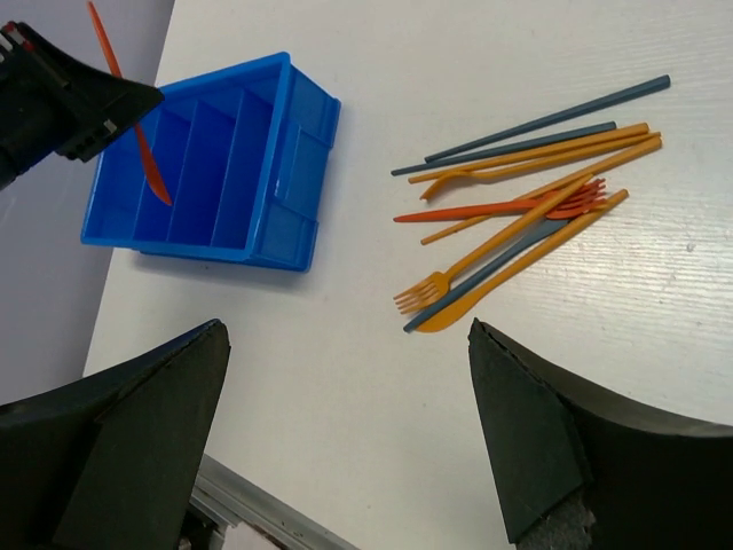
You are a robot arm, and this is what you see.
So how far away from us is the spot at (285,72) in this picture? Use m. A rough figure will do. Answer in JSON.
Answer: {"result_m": 0.41}
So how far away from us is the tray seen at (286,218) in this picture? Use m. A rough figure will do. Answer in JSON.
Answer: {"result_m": 0.43}
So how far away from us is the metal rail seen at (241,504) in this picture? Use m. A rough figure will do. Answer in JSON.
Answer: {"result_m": 0.47}
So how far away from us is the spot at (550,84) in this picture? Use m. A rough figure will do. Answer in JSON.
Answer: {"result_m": 0.35}
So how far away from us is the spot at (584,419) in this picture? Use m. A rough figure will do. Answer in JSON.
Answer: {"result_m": 0.07}
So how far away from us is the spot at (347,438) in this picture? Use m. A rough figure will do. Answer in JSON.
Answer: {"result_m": 0.40}
